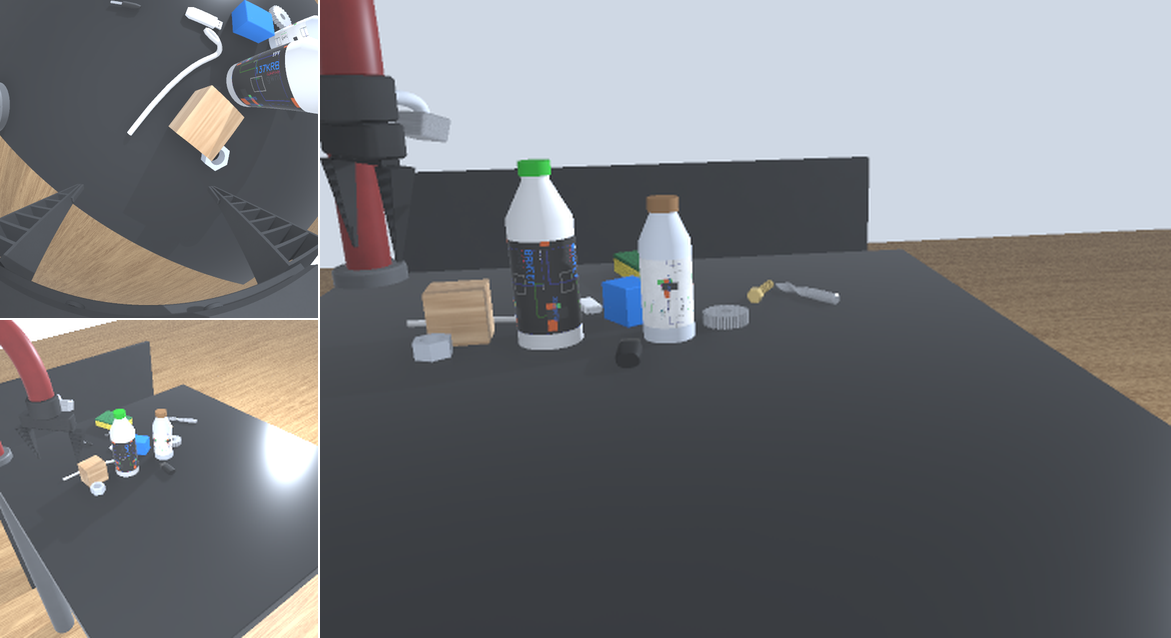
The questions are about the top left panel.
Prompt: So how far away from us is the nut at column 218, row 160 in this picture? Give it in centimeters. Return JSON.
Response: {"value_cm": 19.9}

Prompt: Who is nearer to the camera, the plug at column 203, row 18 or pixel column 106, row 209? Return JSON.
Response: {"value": "plug at column 203, row 18"}

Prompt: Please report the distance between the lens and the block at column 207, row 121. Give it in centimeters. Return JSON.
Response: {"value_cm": 13.6}

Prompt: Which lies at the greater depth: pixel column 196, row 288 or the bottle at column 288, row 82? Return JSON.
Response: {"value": "pixel column 196, row 288"}

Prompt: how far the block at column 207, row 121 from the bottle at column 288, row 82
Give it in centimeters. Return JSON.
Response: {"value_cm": 8.2}

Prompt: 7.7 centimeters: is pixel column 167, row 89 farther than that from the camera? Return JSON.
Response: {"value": true}

